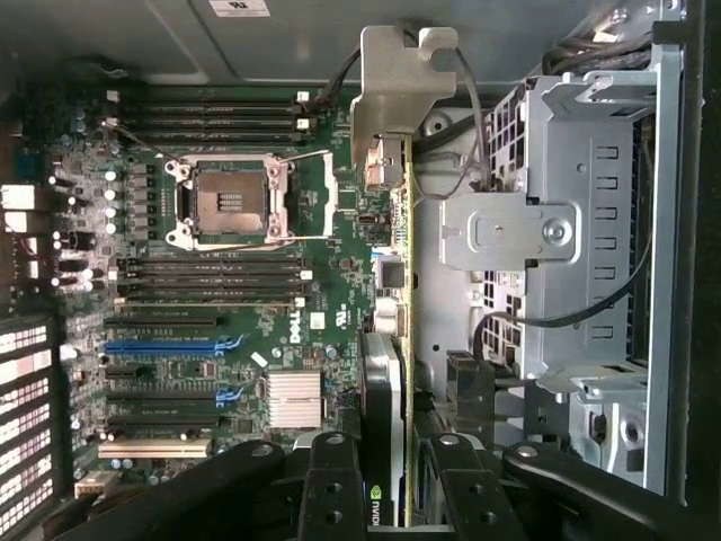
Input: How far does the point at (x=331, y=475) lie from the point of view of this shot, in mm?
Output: 89mm
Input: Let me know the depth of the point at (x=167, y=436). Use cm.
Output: 36.3cm
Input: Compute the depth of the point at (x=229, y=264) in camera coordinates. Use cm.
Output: 35.5cm
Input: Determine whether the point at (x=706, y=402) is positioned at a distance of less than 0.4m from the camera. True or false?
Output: true
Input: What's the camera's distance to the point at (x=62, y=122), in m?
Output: 0.349m
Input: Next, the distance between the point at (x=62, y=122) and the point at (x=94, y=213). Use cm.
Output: 7.6cm
